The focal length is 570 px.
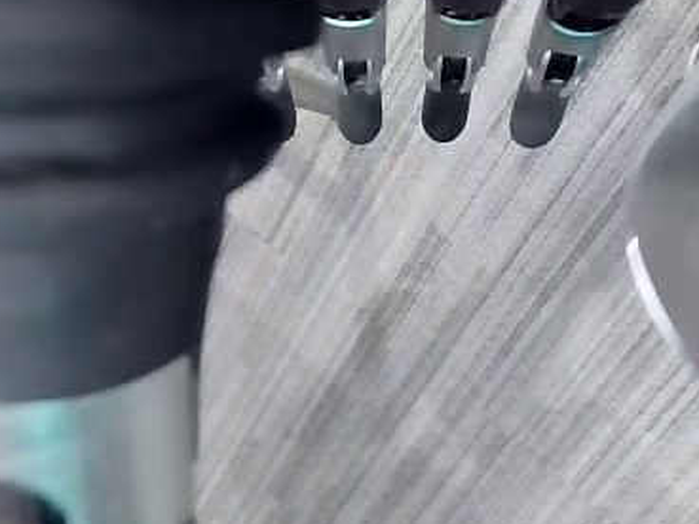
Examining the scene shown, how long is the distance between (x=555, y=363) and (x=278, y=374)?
33.1cm

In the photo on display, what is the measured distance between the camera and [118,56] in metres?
0.048

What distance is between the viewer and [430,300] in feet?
2.071

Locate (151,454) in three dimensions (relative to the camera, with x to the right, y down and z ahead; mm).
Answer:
(-25, 24, 73)

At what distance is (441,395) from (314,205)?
0.260 meters

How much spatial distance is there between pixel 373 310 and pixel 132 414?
595 millimetres

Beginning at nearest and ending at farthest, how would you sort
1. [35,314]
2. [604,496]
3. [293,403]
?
[35,314]
[604,496]
[293,403]

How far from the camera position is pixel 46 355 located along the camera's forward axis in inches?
2.42

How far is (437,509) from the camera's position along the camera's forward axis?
64.7cm

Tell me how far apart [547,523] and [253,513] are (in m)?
0.372

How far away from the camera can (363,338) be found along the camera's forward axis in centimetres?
67.0

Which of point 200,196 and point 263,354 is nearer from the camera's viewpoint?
point 200,196

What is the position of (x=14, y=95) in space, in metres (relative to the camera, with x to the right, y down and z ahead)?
(-0.028, -0.014, 0.048)

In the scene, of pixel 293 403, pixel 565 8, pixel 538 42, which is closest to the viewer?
pixel 565 8

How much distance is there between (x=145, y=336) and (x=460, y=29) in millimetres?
97

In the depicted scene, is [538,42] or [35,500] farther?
[538,42]

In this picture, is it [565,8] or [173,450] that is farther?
[565,8]

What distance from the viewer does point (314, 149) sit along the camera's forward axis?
671 millimetres

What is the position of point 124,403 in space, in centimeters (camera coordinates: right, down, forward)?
(-2.6, 1.7, 6.8)

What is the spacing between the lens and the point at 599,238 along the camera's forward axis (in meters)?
0.551

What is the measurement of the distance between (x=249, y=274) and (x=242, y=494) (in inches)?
11.57

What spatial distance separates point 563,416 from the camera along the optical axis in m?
0.580

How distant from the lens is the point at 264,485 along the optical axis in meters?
0.747
